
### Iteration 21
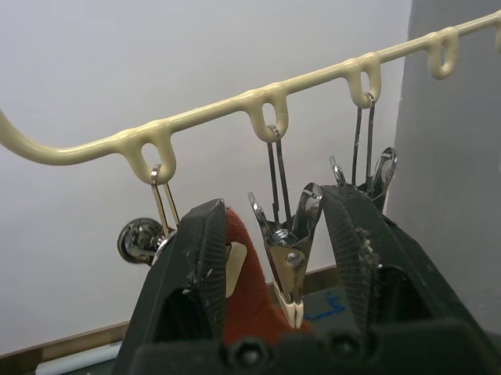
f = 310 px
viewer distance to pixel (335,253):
89 mm

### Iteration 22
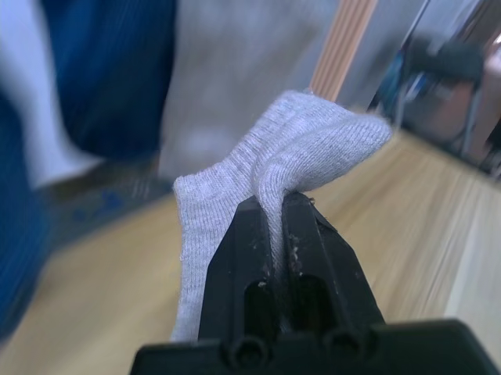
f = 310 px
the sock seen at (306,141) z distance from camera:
97 mm
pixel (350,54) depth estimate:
371 mm
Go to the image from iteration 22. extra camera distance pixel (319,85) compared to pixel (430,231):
65 mm
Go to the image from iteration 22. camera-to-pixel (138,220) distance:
239 mm
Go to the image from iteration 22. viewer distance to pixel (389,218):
337 mm
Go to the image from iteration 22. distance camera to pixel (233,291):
62 mm
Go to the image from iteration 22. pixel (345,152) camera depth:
93 mm
